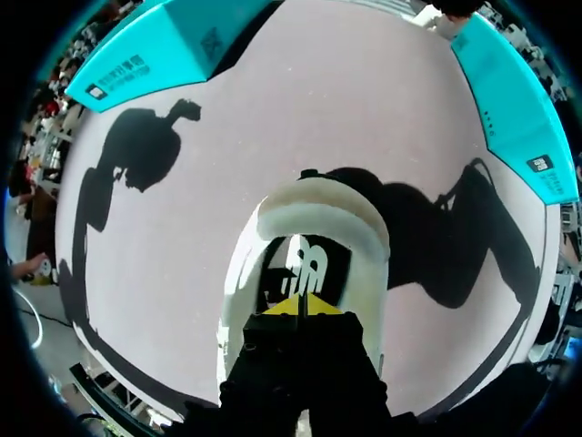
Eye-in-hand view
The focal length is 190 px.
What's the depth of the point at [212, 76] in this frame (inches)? Maybe 6.9 inches.
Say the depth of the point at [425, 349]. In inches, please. Depth: 6.5 inches.
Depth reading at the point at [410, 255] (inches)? 6.7 inches.
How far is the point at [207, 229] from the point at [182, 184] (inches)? approx 2.4 inches
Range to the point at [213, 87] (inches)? Close to 6.9 inches.
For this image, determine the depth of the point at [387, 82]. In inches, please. Estimated at 6.9 inches.
